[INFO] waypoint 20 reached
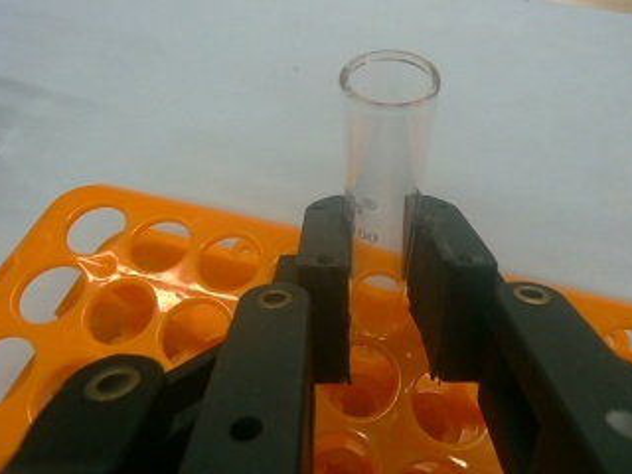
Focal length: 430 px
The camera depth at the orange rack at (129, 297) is 123 mm.
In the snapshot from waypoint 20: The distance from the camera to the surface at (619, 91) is 222 mm.
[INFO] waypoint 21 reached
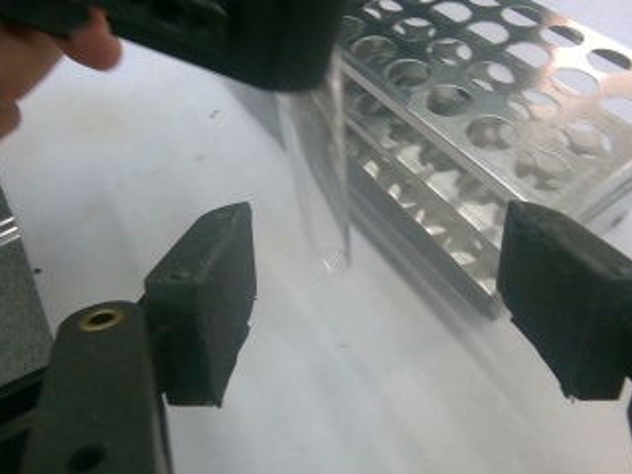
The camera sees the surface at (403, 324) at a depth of 192 mm.
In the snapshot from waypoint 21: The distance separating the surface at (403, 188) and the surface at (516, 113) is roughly 64 mm.
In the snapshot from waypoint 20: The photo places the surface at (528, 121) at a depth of 214 mm.
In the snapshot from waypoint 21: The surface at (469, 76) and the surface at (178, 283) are 151 mm apart.
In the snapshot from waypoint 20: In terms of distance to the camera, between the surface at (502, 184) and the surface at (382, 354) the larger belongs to the surface at (502, 184).
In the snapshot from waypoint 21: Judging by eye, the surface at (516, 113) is 157 mm from the camera.
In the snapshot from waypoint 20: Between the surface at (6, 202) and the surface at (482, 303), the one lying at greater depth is the surface at (6, 202).
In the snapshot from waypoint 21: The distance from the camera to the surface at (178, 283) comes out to 72 mm.
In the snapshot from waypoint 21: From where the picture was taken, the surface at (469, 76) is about 172 mm away.
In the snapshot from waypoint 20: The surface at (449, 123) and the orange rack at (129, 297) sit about 170 mm from each other.
